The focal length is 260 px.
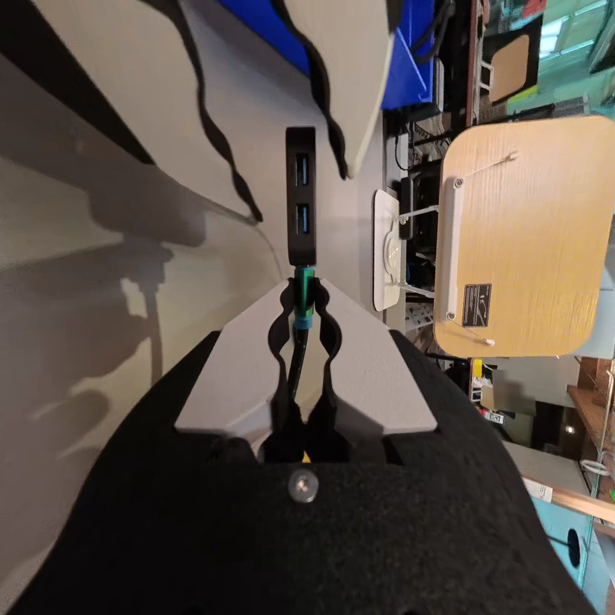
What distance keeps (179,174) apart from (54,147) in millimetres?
87

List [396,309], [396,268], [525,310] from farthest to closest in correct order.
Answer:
[396,309], [396,268], [525,310]

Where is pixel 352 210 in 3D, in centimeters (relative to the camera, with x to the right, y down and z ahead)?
(6.9, -14.9, 39.6)

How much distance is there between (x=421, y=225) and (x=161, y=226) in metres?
1.826

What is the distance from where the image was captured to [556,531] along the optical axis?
4.409 metres

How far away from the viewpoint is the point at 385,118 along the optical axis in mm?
484

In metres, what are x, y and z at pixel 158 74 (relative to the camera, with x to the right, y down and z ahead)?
(-0.040, -0.062, 0.069)

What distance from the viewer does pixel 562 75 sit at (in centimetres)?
439.7

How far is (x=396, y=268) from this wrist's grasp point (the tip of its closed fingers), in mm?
469

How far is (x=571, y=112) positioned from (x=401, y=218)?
165.8cm

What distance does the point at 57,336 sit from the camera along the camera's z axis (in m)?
0.130

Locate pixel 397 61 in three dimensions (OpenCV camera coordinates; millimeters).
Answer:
(87, -238, 249)

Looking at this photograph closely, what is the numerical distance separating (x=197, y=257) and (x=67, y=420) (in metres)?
0.119

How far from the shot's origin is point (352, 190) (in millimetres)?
388

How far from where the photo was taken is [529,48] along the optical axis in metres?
1.840

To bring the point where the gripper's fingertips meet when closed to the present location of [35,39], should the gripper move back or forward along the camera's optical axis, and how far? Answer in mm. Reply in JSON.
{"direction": "back", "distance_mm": 94}

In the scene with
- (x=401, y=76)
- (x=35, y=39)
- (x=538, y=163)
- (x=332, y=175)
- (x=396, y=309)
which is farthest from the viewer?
(x=396, y=309)

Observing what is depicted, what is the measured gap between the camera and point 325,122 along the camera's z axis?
0.319m

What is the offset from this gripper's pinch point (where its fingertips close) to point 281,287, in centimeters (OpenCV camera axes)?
(-1.2, 0.6, -3.2)

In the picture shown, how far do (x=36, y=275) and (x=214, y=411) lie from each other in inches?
4.92

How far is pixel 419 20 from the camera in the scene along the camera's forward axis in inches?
12.36

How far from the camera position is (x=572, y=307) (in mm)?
400

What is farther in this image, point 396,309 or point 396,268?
point 396,309

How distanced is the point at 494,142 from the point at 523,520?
18.53 inches

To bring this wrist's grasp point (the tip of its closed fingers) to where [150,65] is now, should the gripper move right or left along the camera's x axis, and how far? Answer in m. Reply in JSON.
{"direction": "left", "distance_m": 0.040}

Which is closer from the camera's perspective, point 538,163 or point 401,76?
point 401,76

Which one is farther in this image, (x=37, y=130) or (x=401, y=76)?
(x=401, y=76)
